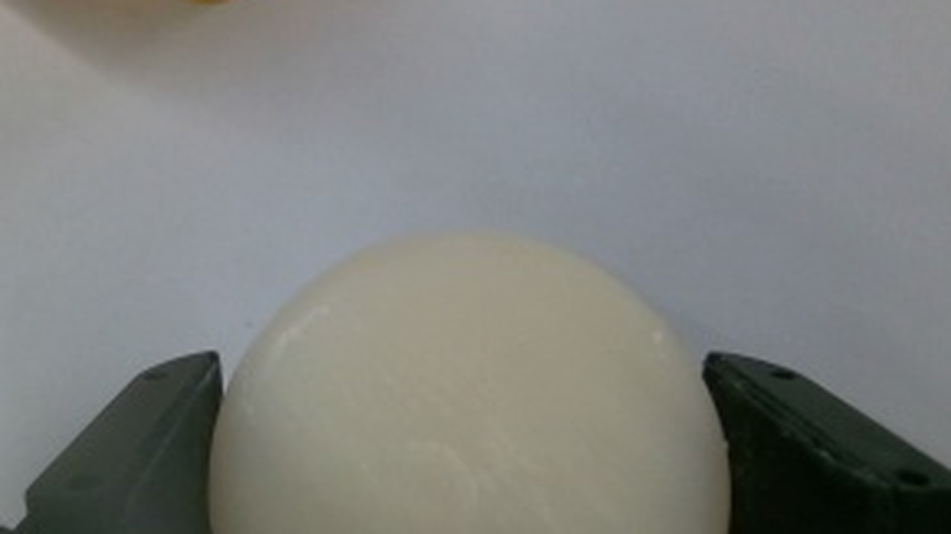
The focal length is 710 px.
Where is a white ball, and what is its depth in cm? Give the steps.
Location: (470, 463)
Edge pixels: (211, 489), (726, 489)
Span in pixels = 726 - 211 = 515 px
True span: about 5.7 cm
Depth = focal length * true span / span in pixels = 710 * 5.7 / 515 = 7.9 cm
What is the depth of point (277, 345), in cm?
7.9
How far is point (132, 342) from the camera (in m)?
0.134
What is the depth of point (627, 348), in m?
0.079
